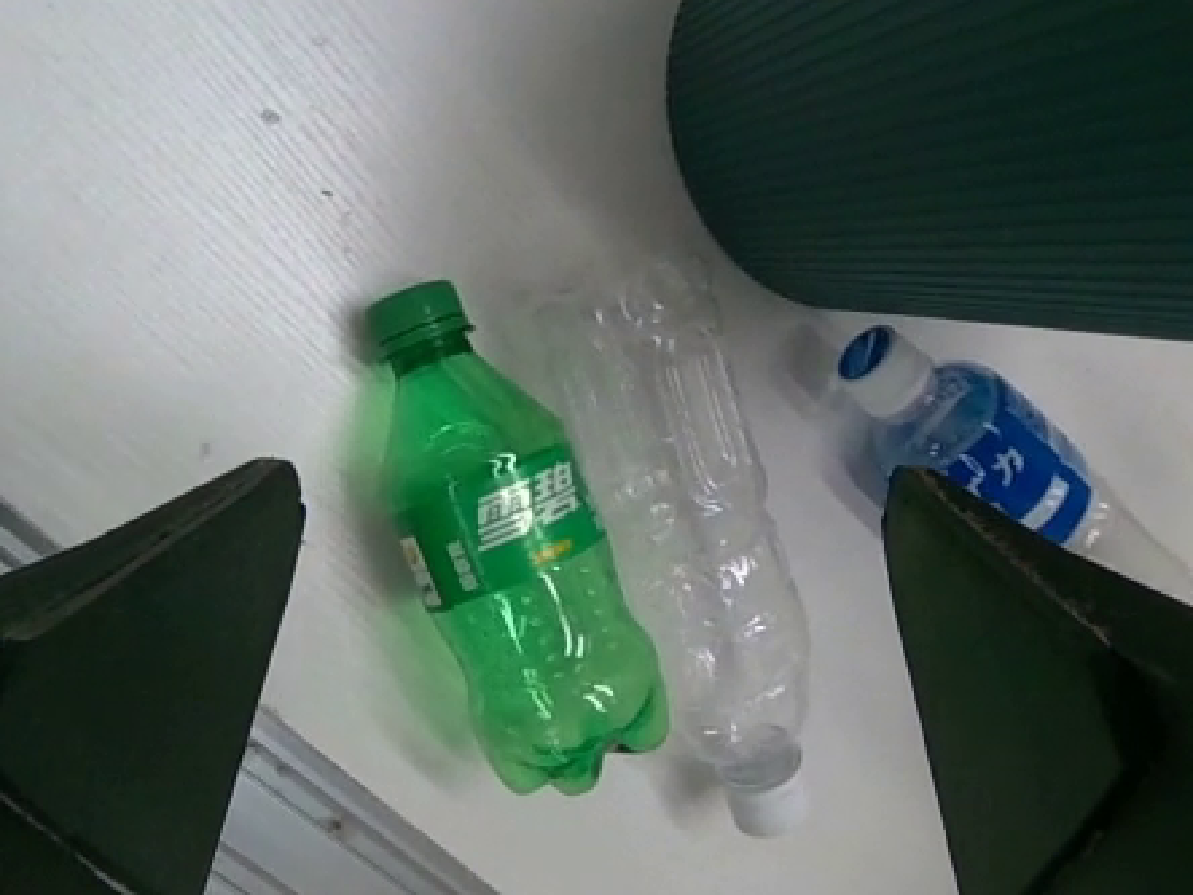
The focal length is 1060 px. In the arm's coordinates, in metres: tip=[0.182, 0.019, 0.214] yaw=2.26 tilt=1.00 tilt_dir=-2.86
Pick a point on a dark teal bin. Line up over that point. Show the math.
Dark teal bin: at (1119, 47)
Going straight down, the gripper lands at: (260, 421)
Gap right in the image ≈ 0.126 m
Gap up in the image ≈ 0.083 m
Image right, in the arm's axes = (cos(yaw), sin(yaw)) = (cos(2.26), sin(2.26)) = (-0.636, 0.772)
Image up, in the arm's axes = (-sin(yaw), cos(yaw)) = (-0.772, -0.636)
Move = gap right * image right + gap up * image up = 0.126 * (-0.636, 0.772) + 0.083 * (-0.772, -0.636) = (-0.144, 0.044) m
Goal = tip + move = (0.182, 0.019) + (-0.144, 0.044) = (0.038, 0.063) m
Distance to move = sqrt((-0.144)^2 + 0.044^2) = 0.151 m
Lined up to begin with (within 0.02 m)? 0.151 >= 0.02, so no
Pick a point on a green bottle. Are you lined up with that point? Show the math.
Green bottle: at (498, 525)
Going straight down, the gripper lands at: (260, 421)
Gap right in the image ≈ 0.055 m
Gap up in the image ≈ -0.029 m
Image right, in the arm's axes = (cos(yaw), sin(yaw)) = (cos(2.26), sin(2.26)) = (-0.636, 0.772)
Image up, in the arm's axes = (-sin(yaw), cos(yaw)) = (-0.772, -0.636)
Move = gap right * image right + gap up * image up = 0.055 * (-0.636, 0.772) + (-0.029) * (-0.772, -0.636) = (-0.013, 0.061) m
Goal = tip + move = (0.182, 0.019) + (-0.013, 0.061) = (0.169, 0.080) m
Distance to move = sqrt((-0.013)^2 + 0.061^2) = 0.062 m
Lined up (within 0.02 m)? 0.062 >= 0.02, so no
